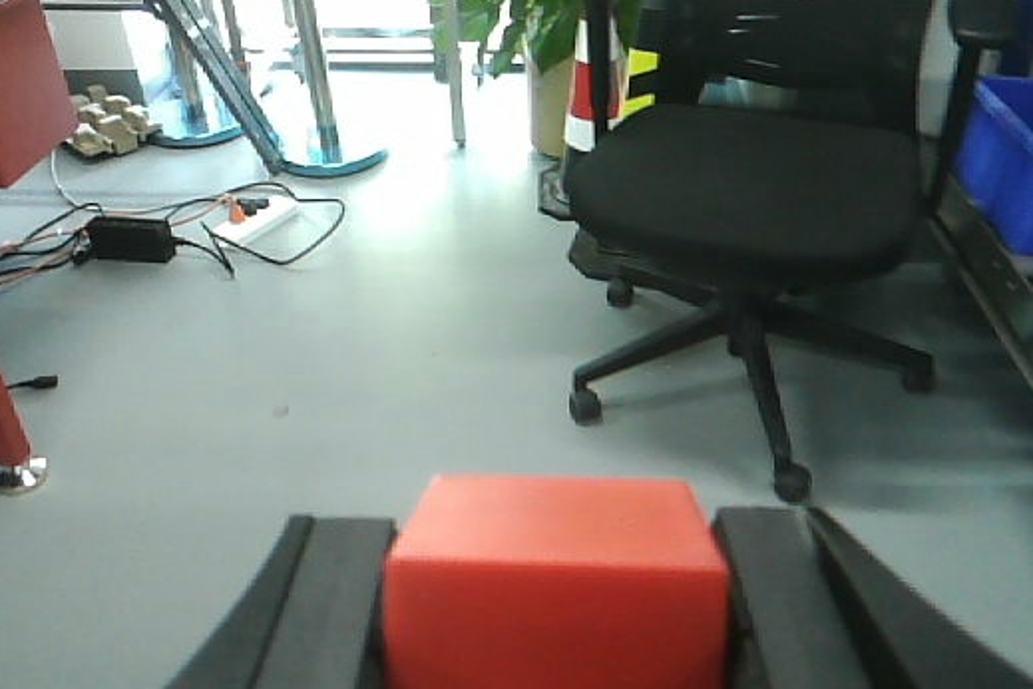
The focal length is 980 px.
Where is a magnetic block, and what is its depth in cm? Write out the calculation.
Pixel: (554, 606)
Edge pixels: (387, 648), (723, 648)
Size in pixels = 723 − 387 = 336 px
Physical size ≈ 3.1 cm
Depth = focal length × physical size / size in pixels = 980 × 3.1 / 336 = 9.0 cm
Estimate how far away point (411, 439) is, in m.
1.676
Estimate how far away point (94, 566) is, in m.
1.459
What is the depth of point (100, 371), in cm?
187.1
